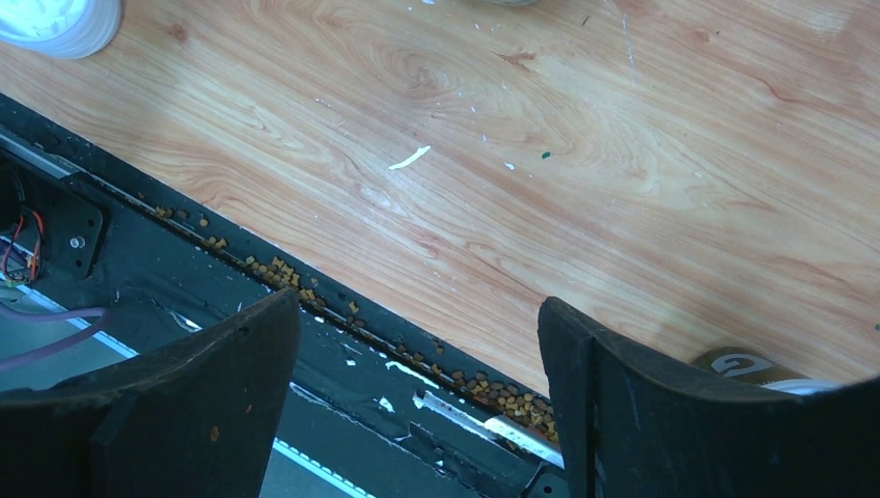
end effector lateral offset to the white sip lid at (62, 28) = left 26.1 centimetres
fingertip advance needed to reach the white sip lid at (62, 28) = 23.8 centimetres
